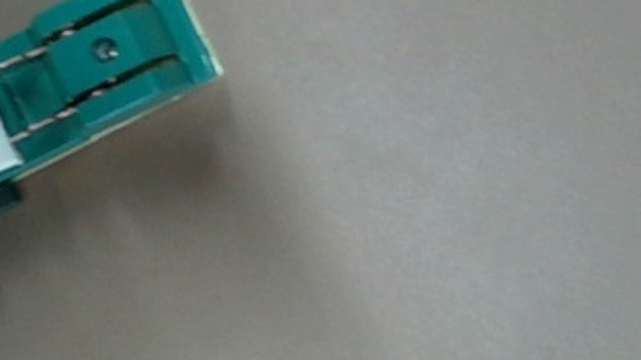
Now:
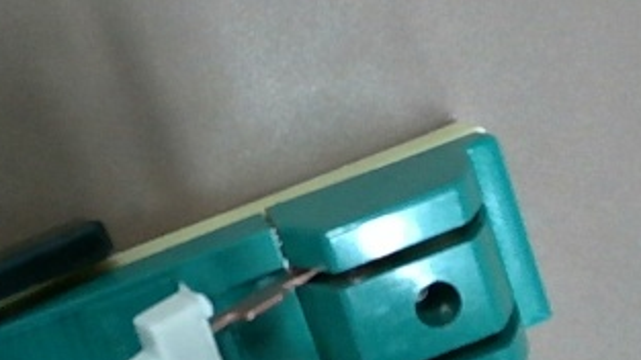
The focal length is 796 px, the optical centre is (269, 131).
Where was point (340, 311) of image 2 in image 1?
[51, 62]
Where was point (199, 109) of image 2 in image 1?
out of view
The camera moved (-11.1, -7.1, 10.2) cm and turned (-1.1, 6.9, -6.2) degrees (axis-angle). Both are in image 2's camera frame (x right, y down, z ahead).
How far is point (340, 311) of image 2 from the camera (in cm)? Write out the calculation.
In image 1: (51, 62)
Lens distortion: small
Corrected for the turn = (51, 62) rotated by (1.1, -6.9, 6.2) degrees = (-46, 14)
Parallax in x = -46 − 340 = -386 px
Pixels from centre = -46 − 269 = -315 px
Depth = (focal length × move right − pixels from centre × move ahead) ÷ parallax = (796 × (-11.1) − (-315) × 10.2) ÷ (-386) = (-8835.6 − (-3213)) ÷ (-386) = -5622.6 ÷ (-386) = 14.6 cm
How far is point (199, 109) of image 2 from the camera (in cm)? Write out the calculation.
In image 1: out of view, so can't triangulate
Depth ≈ 18.5 cm
